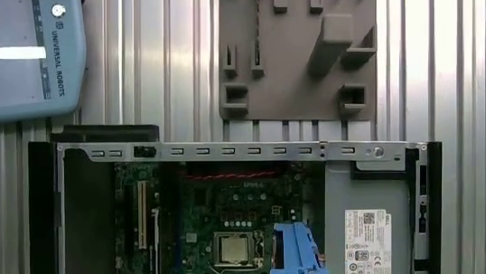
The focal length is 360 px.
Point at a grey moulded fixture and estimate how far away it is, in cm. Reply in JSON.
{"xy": [295, 35], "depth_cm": 46.8}
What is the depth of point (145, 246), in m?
0.45
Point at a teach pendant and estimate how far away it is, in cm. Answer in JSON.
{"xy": [33, 31], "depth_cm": 43.7}
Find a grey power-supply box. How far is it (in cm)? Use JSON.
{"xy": [368, 249], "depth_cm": 32.7}
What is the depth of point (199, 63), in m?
0.47
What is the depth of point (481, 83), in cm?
48.3
